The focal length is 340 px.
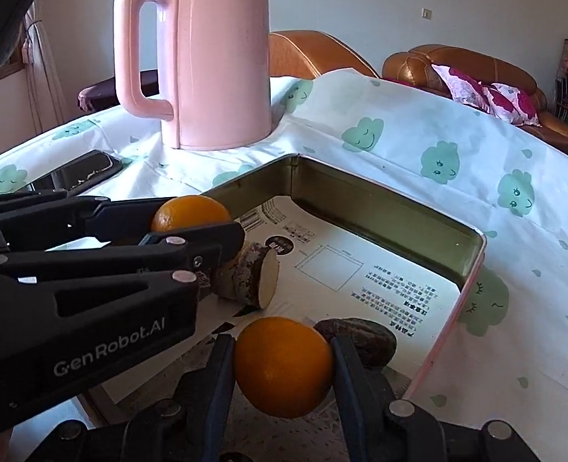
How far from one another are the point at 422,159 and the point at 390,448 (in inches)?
13.20

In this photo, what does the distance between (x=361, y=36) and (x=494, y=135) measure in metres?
2.399

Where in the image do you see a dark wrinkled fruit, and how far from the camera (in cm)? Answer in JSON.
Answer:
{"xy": [363, 332], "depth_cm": 13.0}

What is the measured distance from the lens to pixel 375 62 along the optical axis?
238.6 centimetres

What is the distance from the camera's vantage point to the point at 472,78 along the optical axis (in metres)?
2.254

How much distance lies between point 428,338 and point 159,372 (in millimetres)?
143

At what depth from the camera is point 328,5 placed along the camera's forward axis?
2034 mm

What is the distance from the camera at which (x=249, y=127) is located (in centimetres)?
36.7

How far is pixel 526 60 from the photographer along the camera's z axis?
2617mm

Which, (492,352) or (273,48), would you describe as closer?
(492,352)

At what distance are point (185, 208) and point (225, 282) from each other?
1.78 inches

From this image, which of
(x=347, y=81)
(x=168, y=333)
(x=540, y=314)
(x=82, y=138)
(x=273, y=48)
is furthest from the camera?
(x=273, y=48)

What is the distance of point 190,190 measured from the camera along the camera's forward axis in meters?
0.277

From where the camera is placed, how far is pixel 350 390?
0.084m

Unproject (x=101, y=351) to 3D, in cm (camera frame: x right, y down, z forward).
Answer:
(-4.0, 2.6, 6.2)

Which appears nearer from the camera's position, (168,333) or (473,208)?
(168,333)

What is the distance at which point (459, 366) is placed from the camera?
150mm

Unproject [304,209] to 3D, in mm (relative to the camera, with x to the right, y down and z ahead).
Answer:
(16, -16, 258)
